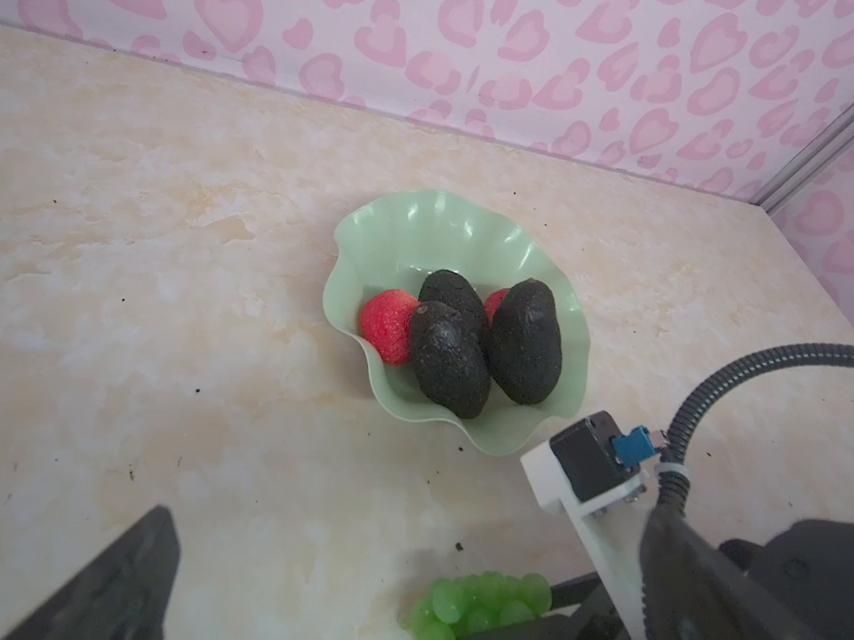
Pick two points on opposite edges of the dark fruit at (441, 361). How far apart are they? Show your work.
Real span ≈ 4.9 cm
Opposite edges: (414, 369), (482, 350)
Span in pixels = √((482 − 414)² + (369 − 350)²) = 71 px
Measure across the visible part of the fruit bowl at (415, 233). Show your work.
Real span ≈ 21.7 cm
Opposite edges: (384, 196), (531, 434)
Span in pixels = √((531 − 384)² + (434 − 196)²) = 280 px
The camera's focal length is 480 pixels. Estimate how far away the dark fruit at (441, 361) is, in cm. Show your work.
Depth = focal length × real span / span in pixels = 480 × 4.9 / 71 = 33.1 cm
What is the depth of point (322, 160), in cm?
52.3
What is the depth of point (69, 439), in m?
0.29
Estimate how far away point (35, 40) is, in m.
0.49
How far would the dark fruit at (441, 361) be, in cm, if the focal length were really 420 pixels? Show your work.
Depth = focal length × real span / span in pixels = 420 × 4.9 / 71 = 29.0 cm
